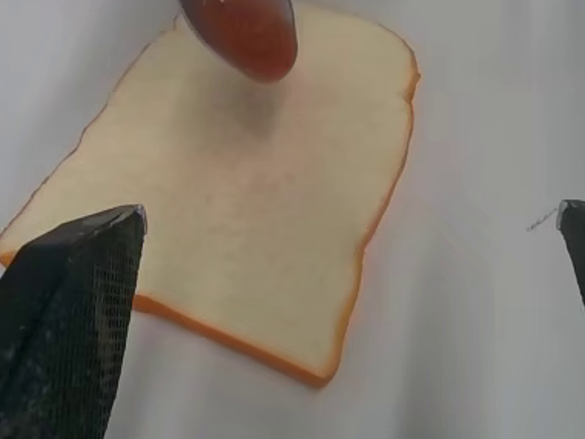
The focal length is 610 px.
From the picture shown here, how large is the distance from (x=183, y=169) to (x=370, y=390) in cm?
9.2

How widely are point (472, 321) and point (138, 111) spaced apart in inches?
5.23

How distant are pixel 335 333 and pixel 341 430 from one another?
0.99 inches

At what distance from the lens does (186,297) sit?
179mm

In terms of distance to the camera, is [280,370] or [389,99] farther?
[389,99]

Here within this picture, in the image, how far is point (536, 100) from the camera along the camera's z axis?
0.22 meters

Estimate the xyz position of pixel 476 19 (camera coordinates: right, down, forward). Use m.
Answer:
(0.077, -0.083, 0.246)

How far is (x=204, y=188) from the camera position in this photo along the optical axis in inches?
7.83

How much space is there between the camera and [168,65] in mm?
226

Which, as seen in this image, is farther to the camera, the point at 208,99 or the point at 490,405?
the point at 208,99

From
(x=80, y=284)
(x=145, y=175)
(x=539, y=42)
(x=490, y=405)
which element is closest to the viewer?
(x=80, y=284)

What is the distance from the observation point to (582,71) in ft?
0.76

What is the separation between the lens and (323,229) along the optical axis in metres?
0.19

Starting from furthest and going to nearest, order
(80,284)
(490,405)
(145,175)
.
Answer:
1. (145,175)
2. (490,405)
3. (80,284)

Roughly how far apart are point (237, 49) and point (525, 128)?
4.56 inches

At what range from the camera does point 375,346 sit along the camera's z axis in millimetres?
179

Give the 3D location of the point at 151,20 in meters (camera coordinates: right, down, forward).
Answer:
(-0.059, -0.083, 0.248)

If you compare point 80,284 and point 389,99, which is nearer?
point 80,284

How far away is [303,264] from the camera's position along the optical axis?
7.22 inches

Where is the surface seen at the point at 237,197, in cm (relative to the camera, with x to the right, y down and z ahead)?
(-1.8, -0.7, 19.6)

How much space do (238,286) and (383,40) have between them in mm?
113

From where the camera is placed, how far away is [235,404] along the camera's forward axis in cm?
17.0

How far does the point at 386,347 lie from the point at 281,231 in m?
0.05
